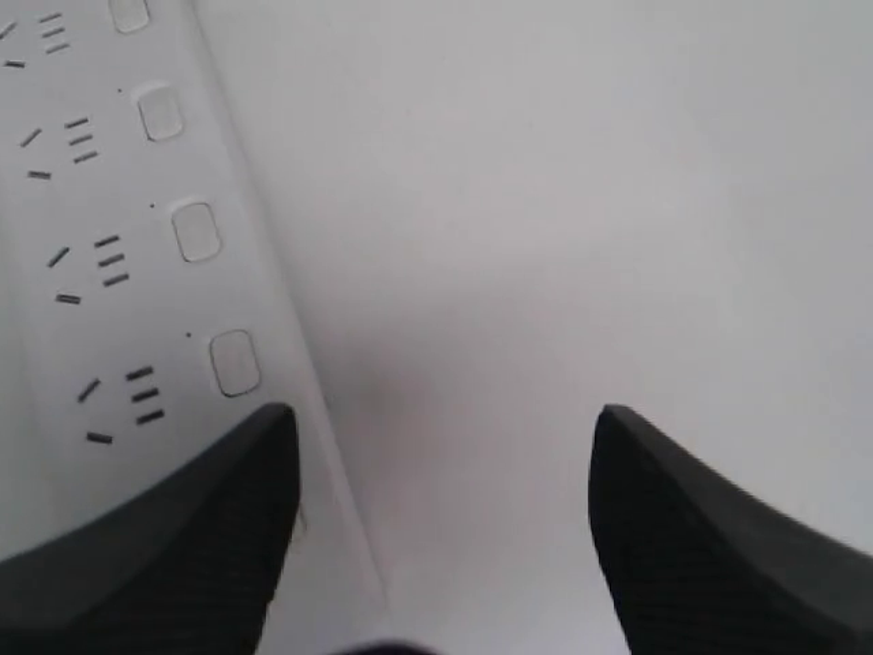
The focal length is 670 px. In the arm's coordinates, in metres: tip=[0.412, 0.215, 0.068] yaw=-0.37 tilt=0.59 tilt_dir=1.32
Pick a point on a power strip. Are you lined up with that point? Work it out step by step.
Power strip: at (161, 330)
Spot straight below the gripper: (455, 475)
Gap right in the image ≈ -0.082 m
Gap up in the image ≈ 0.039 m
Image right, in the arm's axes = (cos(yaw), sin(yaw)) = (cos(-0.37), sin(-0.37)) = (0.932, -0.362)
Image up, in the arm's axes = (-sin(yaw), cos(yaw)) = (0.362, 0.932)
Move = gap right × image right + gap up × image up = -0.082 × (0.932, -0.362) + 0.039 × (0.362, 0.932) = (-0.062, 0.066) m
New position = tip + move = (0.412, 0.215) + (-0.062, 0.066) = (0.350, 0.281) m
Distance to move = √((-0.062)² + 0.066²) = 0.091 m
Lined up (within 0.02 m)? 0.091 ≥ 0.02, so no
